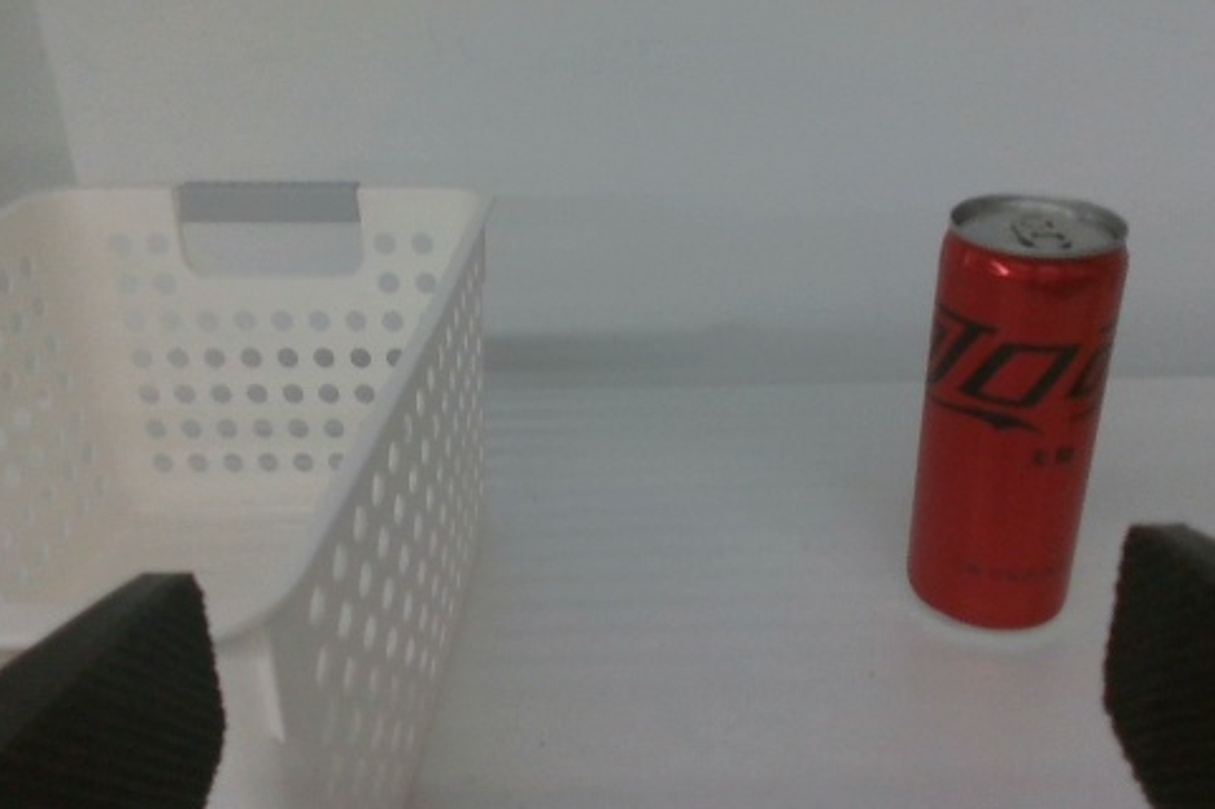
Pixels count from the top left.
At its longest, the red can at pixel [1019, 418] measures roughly 148 mm.
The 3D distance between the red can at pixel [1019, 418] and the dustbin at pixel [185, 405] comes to 319 mm.
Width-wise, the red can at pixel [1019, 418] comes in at 54 mm.
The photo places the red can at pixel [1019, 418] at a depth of 361 mm.
